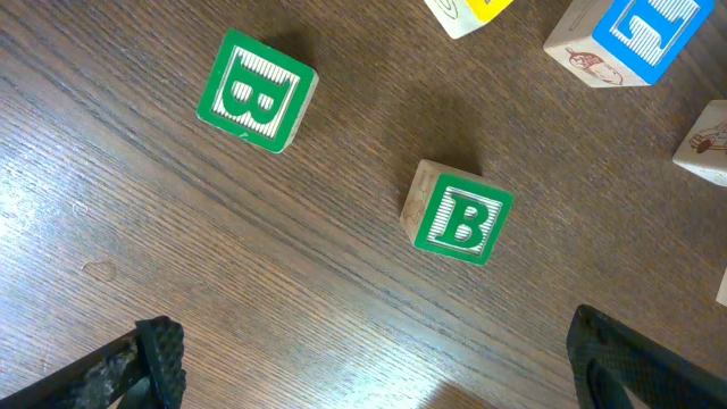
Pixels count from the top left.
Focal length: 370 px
the cube seen at (x=617, y=41) alignment move from the gripper's centerline (mm; positive means right and up) = +85, +68
wrist-cam gripper alignment to the block seen at (x=261, y=84) (mm; count right and up as positive) = -33, +55
